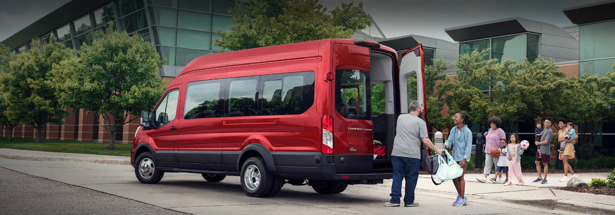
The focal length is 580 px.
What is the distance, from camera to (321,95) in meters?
9.04

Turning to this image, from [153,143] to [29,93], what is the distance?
32971mm

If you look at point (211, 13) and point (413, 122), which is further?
point (211, 13)

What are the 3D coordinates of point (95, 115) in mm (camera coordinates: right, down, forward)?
(-16264, 649, 44438)

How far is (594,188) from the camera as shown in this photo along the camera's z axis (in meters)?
11.4

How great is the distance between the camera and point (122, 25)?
39.2m

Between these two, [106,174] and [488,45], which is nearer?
[106,174]

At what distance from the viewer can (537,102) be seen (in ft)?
62.6

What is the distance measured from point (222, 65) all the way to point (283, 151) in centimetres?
253

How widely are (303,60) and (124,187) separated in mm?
4623

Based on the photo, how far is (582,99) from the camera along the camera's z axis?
67.6ft

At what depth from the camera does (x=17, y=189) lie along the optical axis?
34.5ft

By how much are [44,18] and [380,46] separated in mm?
45782

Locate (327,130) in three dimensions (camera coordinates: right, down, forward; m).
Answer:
(0.31, 0.35, 8.91)

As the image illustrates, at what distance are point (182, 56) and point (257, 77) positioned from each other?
27607 millimetres

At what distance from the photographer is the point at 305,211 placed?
27.3 feet

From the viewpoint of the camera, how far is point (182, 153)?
11438 millimetres

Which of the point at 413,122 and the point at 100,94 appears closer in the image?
the point at 413,122

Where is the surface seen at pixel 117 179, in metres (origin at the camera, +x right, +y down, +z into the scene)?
(-4.37, 1.65, 13.28)

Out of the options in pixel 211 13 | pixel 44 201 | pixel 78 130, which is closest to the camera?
pixel 44 201

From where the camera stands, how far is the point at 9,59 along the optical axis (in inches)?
1959

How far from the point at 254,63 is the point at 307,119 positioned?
6.00 ft

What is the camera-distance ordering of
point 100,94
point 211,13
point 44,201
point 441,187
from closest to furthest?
point 44,201 < point 441,187 < point 100,94 < point 211,13
